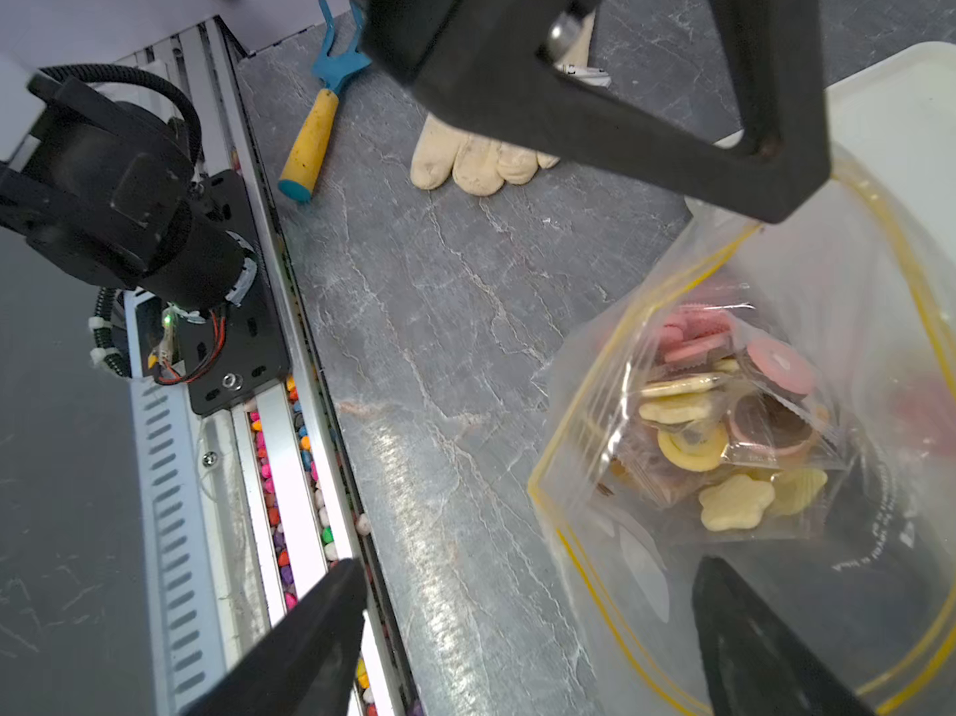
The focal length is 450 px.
EE-frame vertical error the beige fabric glove - Up: 4.2 cm.
Up/down (gripper camera) from the gripper's centerline to the yellow handle at pixel (297, 181) - Up.
the beige fabric glove lateral side vs the fingertips - Left.
the yellow handle at pixel (297, 181) lateral offset from jaws - Left: 18.6 cm.
